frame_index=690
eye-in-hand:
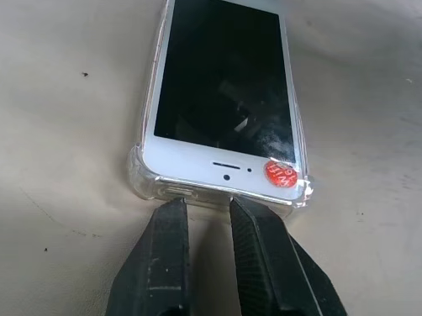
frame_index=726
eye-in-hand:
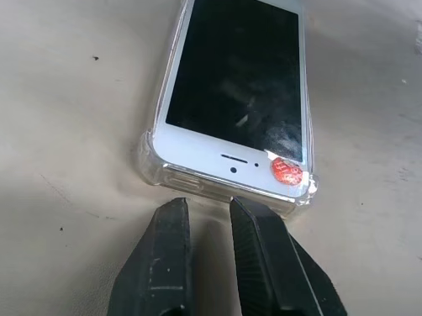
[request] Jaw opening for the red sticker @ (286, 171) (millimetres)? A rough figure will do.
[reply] 11 millimetres
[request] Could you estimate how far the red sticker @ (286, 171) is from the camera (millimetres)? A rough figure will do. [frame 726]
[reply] 108 millimetres
